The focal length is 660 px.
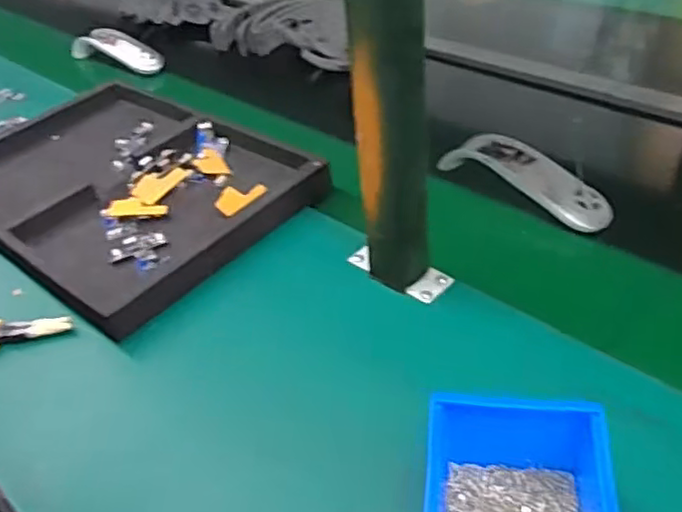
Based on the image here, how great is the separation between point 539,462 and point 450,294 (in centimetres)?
18.3

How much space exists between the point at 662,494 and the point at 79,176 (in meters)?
0.693

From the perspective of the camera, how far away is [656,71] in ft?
5.846

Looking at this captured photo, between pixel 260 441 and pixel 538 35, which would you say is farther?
pixel 538 35

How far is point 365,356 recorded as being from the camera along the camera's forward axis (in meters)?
0.582

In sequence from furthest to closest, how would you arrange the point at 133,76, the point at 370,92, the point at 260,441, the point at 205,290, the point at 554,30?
the point at 554,30
the point at 133,76
the point at 205,290
the point at 260,441
the point at 370,92

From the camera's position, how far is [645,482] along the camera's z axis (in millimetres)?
506

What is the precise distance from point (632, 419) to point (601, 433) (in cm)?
14.8

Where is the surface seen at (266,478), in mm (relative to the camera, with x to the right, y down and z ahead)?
(-60, 179, 526)

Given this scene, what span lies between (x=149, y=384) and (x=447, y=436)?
0.882 ft

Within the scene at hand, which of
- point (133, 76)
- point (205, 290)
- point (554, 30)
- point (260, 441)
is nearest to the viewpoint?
point (260, 441)

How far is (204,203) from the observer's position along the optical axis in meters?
0.698

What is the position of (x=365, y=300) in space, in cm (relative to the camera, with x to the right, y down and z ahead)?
(2.3, 4.1, 61.0)

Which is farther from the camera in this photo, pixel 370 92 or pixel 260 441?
pixel 260 441

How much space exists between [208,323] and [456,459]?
0.268 meters

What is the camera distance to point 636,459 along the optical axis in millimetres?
513

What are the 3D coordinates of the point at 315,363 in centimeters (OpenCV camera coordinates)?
(-2.3, 9.6, 58.7)

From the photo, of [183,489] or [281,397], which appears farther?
[281,397]

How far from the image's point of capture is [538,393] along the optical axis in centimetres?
54.9

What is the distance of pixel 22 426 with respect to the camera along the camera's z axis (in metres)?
0.534

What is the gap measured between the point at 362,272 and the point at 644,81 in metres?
1.522

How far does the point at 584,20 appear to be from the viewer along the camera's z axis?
5.686 ft

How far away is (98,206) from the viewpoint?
0.739 metres
